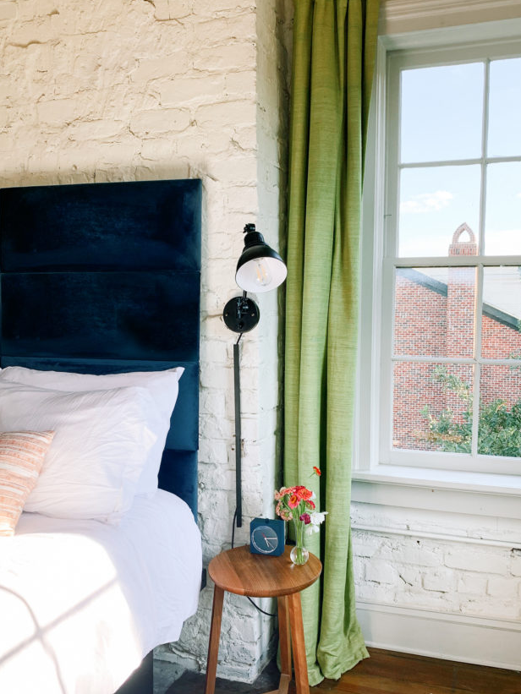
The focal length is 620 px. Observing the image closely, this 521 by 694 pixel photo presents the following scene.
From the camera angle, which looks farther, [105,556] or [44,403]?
[44,403]

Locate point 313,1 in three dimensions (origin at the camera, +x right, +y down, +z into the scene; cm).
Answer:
(20, -127, 233)

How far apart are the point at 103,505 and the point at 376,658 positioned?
134 cm

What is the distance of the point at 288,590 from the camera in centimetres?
183

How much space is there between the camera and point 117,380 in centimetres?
220

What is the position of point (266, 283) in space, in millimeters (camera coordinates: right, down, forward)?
(22, -208, 2056)

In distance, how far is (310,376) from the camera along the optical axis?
2.31m

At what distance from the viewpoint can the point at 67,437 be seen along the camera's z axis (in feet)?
6.35

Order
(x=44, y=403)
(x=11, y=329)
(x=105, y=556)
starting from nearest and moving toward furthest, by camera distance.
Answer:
1. (x=105, y=556)
2. (x=44, y=403)
3. (x=11, y=329)

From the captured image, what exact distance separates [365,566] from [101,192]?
1822mm

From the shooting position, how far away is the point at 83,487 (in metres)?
1.86

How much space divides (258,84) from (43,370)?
1314 millimetres

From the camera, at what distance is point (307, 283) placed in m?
2.31

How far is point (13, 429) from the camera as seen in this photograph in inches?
79.6

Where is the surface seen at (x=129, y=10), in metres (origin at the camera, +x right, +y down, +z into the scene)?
(-0.48, -1.24, 2.36)

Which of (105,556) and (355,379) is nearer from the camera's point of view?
(105,556)

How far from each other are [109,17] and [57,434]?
1.57m

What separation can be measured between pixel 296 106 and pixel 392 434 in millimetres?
1368

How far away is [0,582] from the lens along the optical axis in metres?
1.40

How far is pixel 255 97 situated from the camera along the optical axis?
2.19 meters

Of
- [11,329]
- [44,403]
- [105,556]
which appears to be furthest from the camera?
[11,329]

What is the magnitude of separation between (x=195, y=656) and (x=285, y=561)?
65 centimetres
